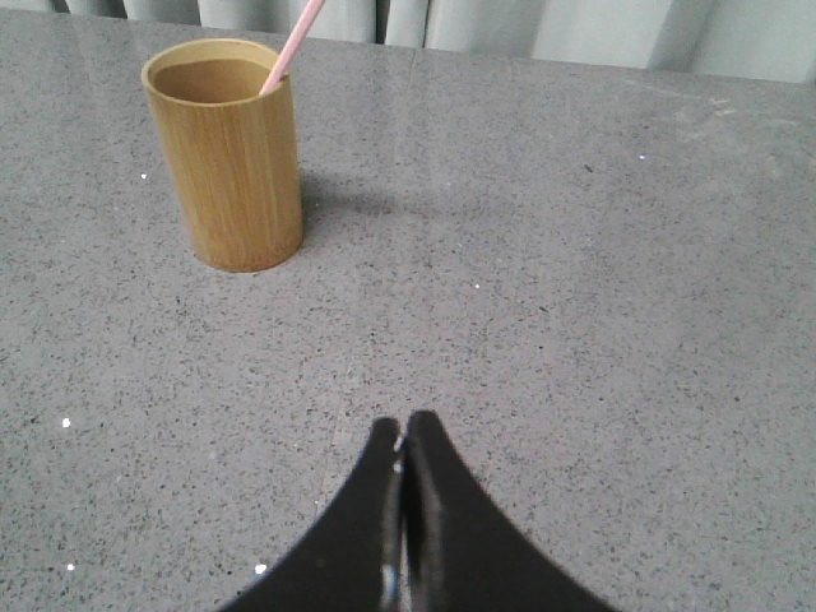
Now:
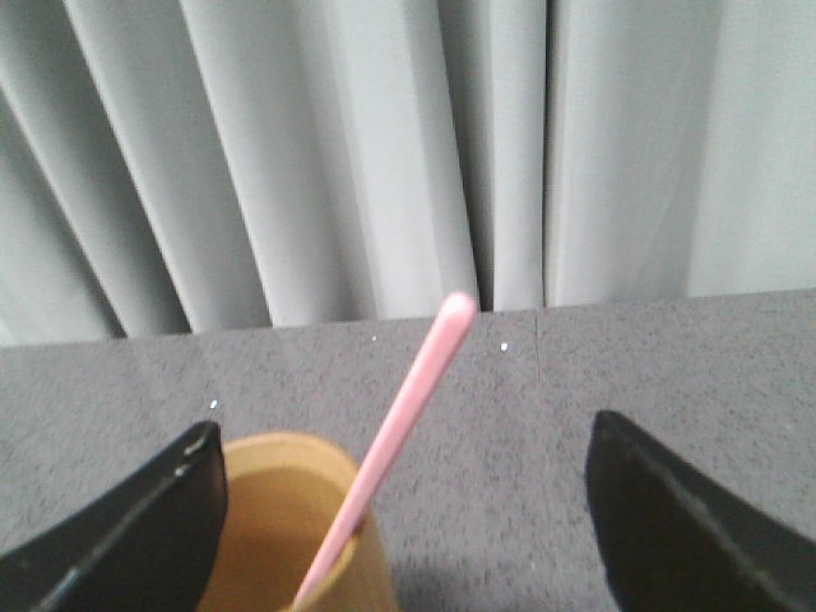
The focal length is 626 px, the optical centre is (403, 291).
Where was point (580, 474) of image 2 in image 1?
[418, 144]
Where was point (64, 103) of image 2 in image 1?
out of view
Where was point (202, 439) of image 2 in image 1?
on the gripper
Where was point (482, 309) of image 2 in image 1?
[376, 42]
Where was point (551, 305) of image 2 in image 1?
[428, 47]
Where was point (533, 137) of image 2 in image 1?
out of view
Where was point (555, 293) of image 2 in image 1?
[432, 39]
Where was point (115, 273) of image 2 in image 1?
out of view
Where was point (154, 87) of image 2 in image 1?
out of view
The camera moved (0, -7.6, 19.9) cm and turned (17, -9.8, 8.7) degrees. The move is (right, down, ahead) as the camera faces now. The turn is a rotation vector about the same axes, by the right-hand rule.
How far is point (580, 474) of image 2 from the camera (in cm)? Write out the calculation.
In image 1: (418, 144)
Lens distortion: small
Without the rotation = (418, 144) rotated by (-17, 9.8, -8.7) degrees = (517, 323)
Disparity in y = 323 - 474 = -151 px
Pixels from centre = 323 - 291 = 32 px
Depth = (focal length × move down - pixels from centre × move ahead) / disparity = (626 × (-7.6) - 32 × 19.9) / (-151) = (-4757.6 - 636.8) / (-151) = -5394.4 / (-151) = 35.7 cm
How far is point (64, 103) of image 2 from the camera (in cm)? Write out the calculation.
In image 1: out of view, so can't triangulate
Depth ≈ 49.9 cm
